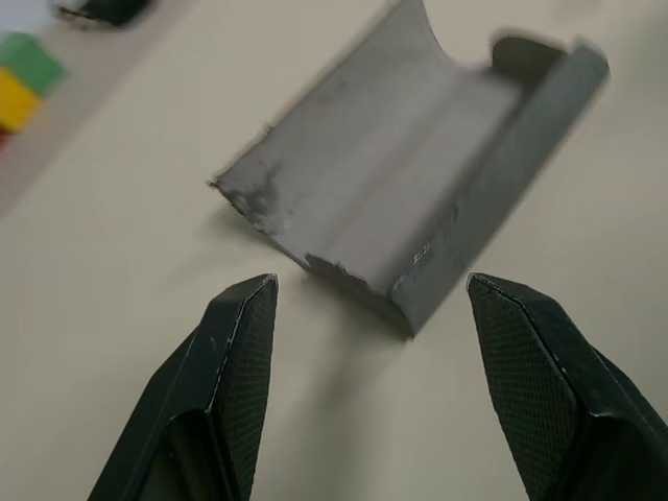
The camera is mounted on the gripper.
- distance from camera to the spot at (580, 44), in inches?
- approximately 6.7 in
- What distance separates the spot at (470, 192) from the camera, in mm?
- approximately 151 mm
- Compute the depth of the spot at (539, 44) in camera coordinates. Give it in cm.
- approximately 18.4 cm
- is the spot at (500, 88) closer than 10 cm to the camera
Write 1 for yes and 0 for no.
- 0
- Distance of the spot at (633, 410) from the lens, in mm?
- approximately 58 mm
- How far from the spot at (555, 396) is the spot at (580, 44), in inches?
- approximately 6.6 in
